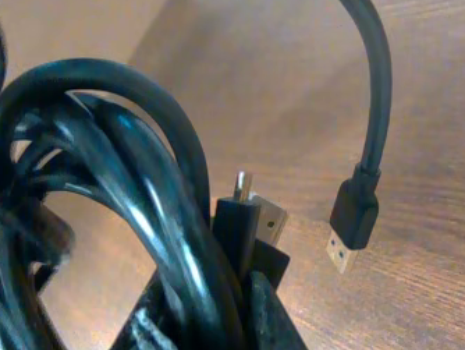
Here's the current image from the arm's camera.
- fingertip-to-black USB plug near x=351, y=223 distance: 7.5 centimeters
